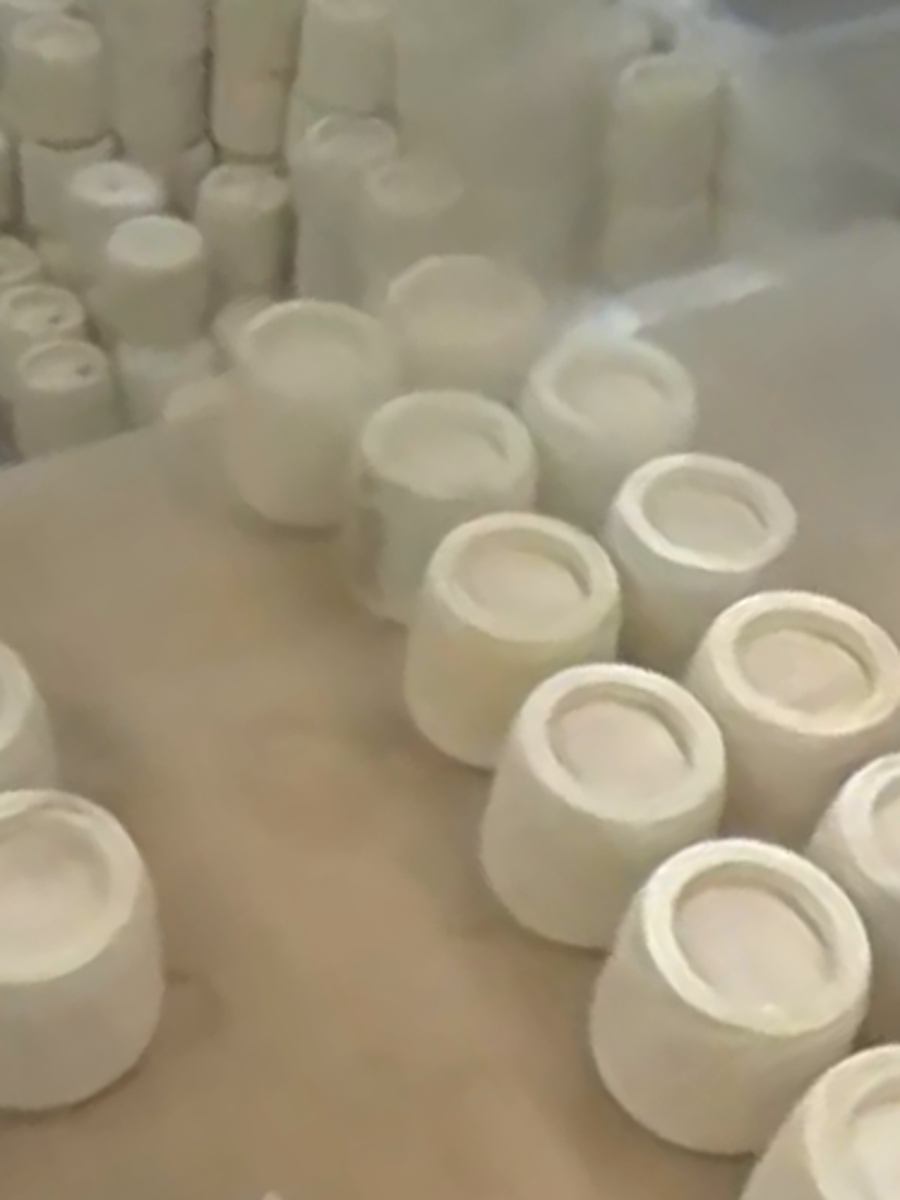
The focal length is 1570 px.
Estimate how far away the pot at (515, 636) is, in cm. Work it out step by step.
Endpoints: (491, 514), (491, 770)
Real size ≈ 17.0 cm
Size in the image = 770 - 514 = 256 px
Distance = focal length * real size / size in the image = 1570 * 17.0 / 256 = 104.3 cm
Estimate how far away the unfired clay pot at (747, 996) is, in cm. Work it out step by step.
Endpoints: (728, 839), (728, 1154)
Real size ≈ 17.6 cm
Size in the image = 1154 - 839 = 315 px
Distance = focal length * real size / size in the image = 1570 * 17.6 / 315 = 87.7 cm
